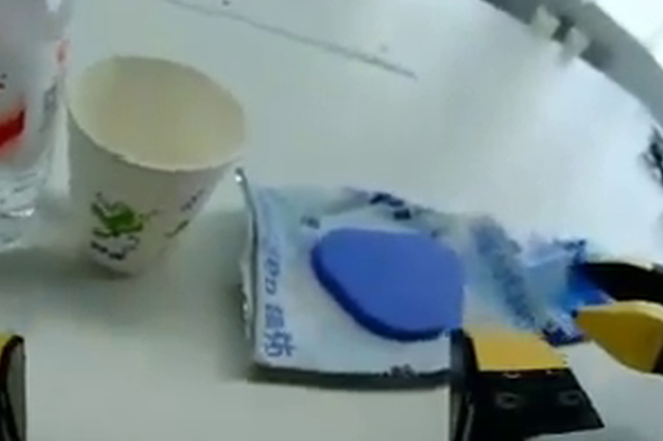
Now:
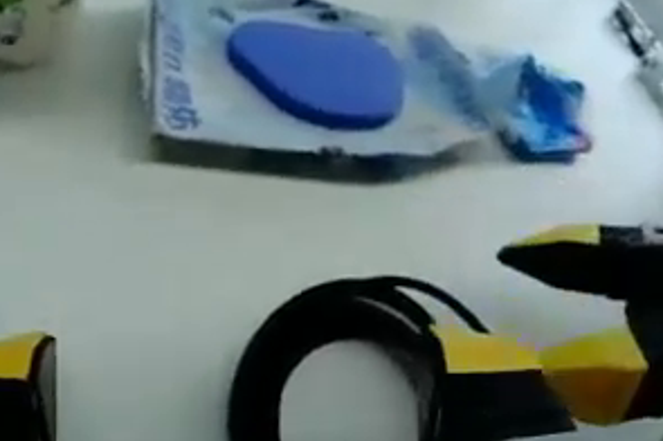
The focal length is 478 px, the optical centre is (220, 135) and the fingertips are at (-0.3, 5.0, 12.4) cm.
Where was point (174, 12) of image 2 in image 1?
[271, 229]
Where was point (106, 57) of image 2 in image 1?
[206, 268]
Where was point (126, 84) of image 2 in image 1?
[226, 302]
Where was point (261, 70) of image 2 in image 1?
[344, 285]
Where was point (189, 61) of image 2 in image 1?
[283, 280]
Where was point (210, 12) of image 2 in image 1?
[300, 221]
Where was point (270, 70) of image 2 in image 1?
[352, 285]
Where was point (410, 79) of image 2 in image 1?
[469, 278]
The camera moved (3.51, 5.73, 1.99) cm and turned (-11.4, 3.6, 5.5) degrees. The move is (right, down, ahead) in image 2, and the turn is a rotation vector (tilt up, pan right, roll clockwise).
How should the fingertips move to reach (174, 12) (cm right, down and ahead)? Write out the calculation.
Same point in image 1: (271, 229)
Lens distortion: small
With the camera's turn undone = (271, 229) rotated by (11.4, -3.6, -5.5) degrees = (244, 129)
Parallax in y = 129 - 12 = 117 px
Pixels from centre = 129 - 135 = -6 px
Depth = (focal length * move down - pixels from centre * move ahead) / parallax = (478 * 5.73 - (-6) * 1.99) / 117 = (2738.94 - (-11.94)) / 117 = 2750.88 / 117 = 23.5 cm
Right of the camera ~ -2.4 cm
Down from the camera ~ -6.2 cm
From the fingertips = (right, down, depth) - fingertips = (-2.4, -6.2, 23.5) - (-0.3, 5.0, 12.4) = (-2.1, -11.2, 11.1) cm
Between the fingers? no
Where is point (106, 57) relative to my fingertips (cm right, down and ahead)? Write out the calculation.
Same point in image 1: (206, 268)
Lens distortion: small
With the camera's turn undone = (206, 268) rotated by (11.4, -3.6, -5.5) degrees = (185, 172)
Parallax in y = 172 - 57 = 115 px
Pixels from centre = 172 - 135 = 37 px
Depth = (focal length * move down - pixels from centre * move ahead) / parallax = (478 * 5.73 - 37 * 1.99) / 115 = (2738.94 - 73.63) / 115 = 2665.31 / 115 = 23.2 cm
Right of the camera ~ -5.7 cm
Down from the camera ~ -3.9 cm
From the fingertips = (right, down, depth) - fingertips = (-5.7, -3.9, 23.2) - (-0.3, 5.0, 12.4) = (-5.4, -8.9, 10.8) cm
Between the fingers? no
